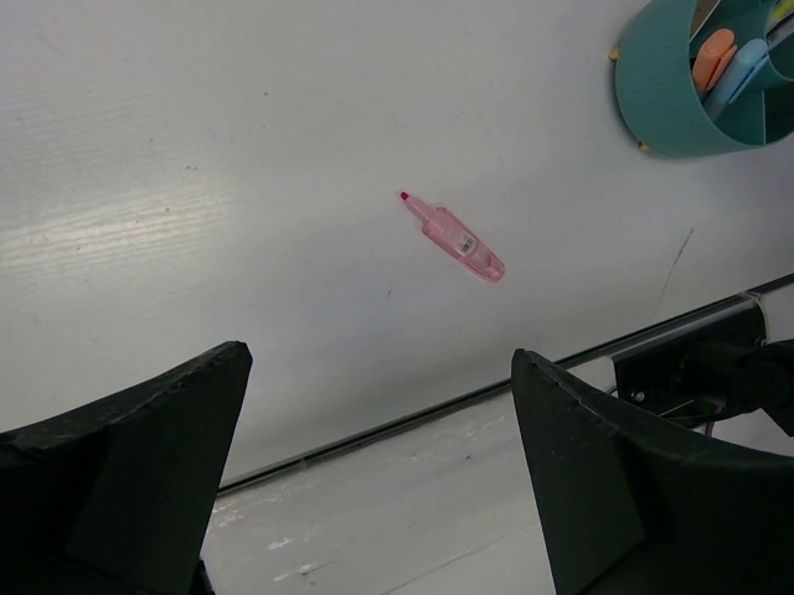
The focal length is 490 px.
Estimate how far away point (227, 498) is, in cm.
38.6
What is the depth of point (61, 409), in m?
0.344
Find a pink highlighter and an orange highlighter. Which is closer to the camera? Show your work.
Pink highlighter: pixel (442, 226), depth: about 40.3 cm
Orange highlighter: pixel (715, 55), depth: about 33.6 cm
Compare the depths: 33.6 < 40.3
Answer: orange highlighter
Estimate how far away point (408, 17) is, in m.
0.382
